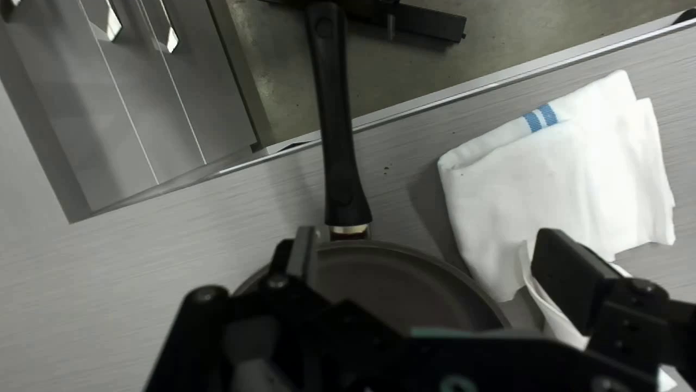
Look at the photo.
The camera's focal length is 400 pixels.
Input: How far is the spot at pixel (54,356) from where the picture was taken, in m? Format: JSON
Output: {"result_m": 0.490}
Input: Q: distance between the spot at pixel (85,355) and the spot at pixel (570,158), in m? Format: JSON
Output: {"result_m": 0.584}
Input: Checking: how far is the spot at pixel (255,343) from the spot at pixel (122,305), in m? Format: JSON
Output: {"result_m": 0.442}
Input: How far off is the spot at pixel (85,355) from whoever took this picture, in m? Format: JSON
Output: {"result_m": 0.486}
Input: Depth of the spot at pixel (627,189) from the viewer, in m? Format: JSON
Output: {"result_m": 0.375}
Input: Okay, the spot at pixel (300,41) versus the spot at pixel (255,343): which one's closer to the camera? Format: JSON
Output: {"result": "spot at pixel (255,343)"}
